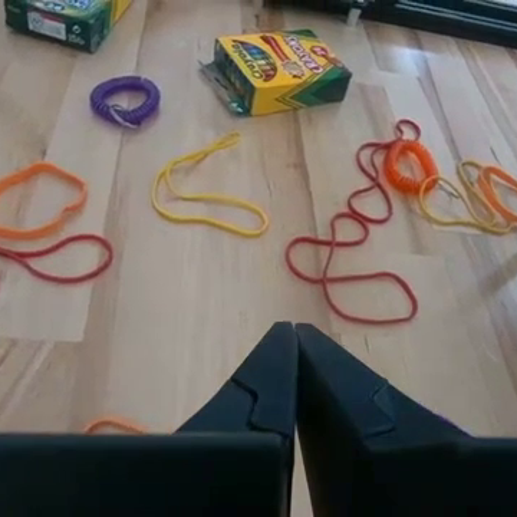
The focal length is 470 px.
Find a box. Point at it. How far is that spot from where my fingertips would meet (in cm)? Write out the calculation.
Where the fingertips would meet: at (300, 340), depth ≈ 10.9 cm
Box: at (73, 22), depth ≈ 36.9 cm
Forward = object depth − fingertip depth = 36.9 − 10.9 = 26.0 cm
Right of the fingertips ≈ -15.6 cm
Down from the fingertips ≈ -21.0 cm
Total distance = √(forward² + right² + down²) = √(26.0² + (-15.6)² + (-21.0)²) = 36.9 cm
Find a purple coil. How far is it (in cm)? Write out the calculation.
Location: (114, 114)
Edge pixels: (91, 101), (158, 101)
Span in pixels = 158 − 91 = 67 px
True span ≈ 5.0 cm
Depth = focal length × true span ÷ span in pixels = 470 × 5.0 ÷ 67 = 35.1 cm
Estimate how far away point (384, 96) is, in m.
0.436
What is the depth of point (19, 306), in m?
0.246
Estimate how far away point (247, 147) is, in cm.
35.7
